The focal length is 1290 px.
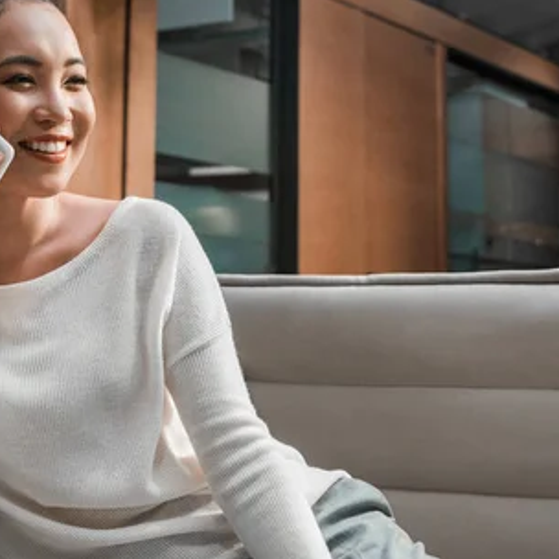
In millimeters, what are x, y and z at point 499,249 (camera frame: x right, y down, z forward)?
(772, -104, 4593)

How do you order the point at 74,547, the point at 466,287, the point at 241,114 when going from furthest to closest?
the point at 241,114 → the point at 466,287 → the point at 74,547

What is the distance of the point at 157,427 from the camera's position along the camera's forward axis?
134 centimetres

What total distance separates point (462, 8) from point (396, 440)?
121 inches

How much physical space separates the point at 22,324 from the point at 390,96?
3.55m

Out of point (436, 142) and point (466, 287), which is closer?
point (466, 287)

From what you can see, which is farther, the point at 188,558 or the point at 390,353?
the point at 390,353

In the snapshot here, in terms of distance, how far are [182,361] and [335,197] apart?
3324 millimetres

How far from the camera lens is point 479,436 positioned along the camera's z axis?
5.70 ft

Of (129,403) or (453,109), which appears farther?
(453,109)

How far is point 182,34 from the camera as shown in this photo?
176 inches

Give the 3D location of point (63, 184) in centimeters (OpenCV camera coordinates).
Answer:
(-24, -11, 143)

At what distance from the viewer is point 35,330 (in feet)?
4.50

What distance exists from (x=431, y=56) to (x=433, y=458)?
3178 mm

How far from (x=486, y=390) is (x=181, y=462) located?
0.54 m

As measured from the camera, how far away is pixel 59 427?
1317 millimetres

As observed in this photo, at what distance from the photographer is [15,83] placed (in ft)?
4.64

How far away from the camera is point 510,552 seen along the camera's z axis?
5.62 ft

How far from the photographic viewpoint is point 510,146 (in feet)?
15.3

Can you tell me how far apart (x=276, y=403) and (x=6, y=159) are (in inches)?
25.9

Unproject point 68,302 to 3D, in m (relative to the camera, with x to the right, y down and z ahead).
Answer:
(-0.23, 0.02, 1.39)

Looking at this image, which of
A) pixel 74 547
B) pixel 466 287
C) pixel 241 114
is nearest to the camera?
pixel 74 547

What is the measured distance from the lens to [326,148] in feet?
15.3
